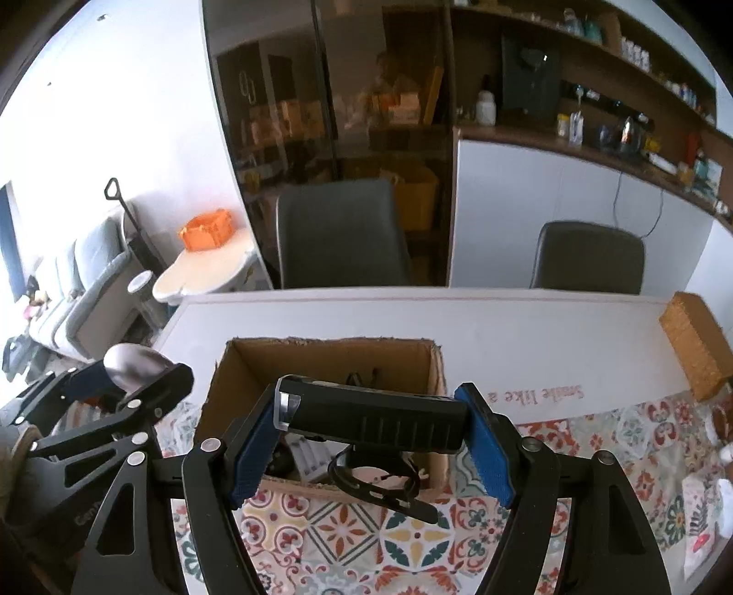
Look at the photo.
nearer the camera, pixel (332, 355) or pixel (256, 176): pixel (332, 355)
camera-nearest of pixel (439, 268) and pixel (153, 454): pixel (153, 454)
estimated depth of pixel (447, 315): 51.3 cm
